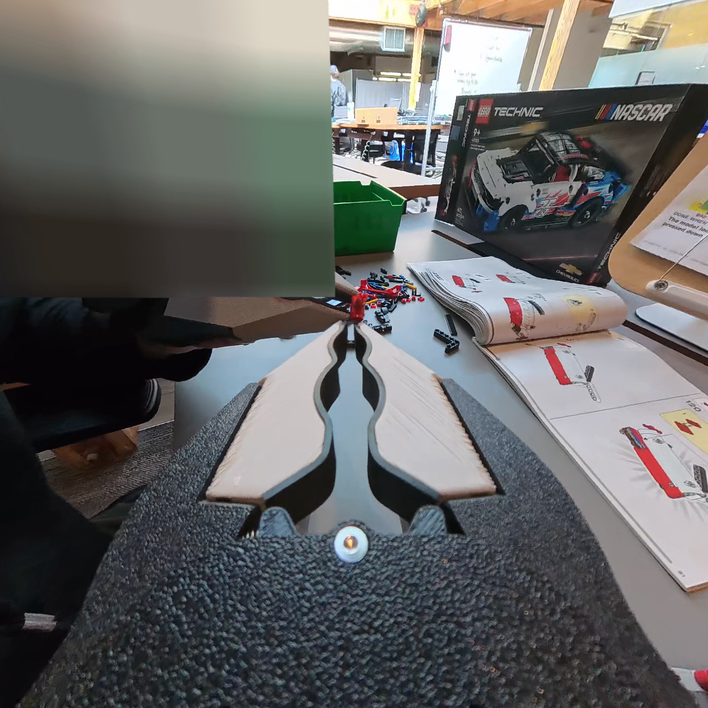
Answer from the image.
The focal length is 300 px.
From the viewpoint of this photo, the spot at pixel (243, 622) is four centimetres away.
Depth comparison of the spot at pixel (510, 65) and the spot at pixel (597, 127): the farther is the spot at pixel (510, 65).
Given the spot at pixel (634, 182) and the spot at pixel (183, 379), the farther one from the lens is the spot at pixel (634, 182).
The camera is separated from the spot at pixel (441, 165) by three hundred thirty-eight centimetres.
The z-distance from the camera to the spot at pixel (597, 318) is thirty-seven centimetres.
